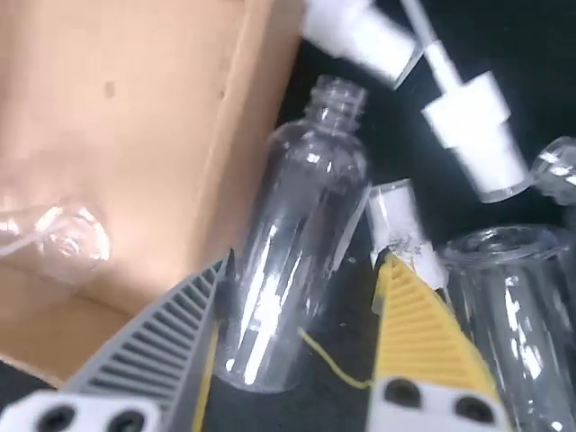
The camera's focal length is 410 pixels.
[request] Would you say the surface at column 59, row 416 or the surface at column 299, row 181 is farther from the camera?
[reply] The surface at column 299, row 181
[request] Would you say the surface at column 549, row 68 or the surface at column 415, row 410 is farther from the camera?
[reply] The surface at column 549, row 68
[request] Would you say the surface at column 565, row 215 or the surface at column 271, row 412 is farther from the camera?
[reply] The surface at column 271, row 412
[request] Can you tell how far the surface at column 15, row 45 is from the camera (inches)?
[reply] 8.3 inches
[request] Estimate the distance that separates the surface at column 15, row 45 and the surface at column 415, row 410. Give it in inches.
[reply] 9.5 inches
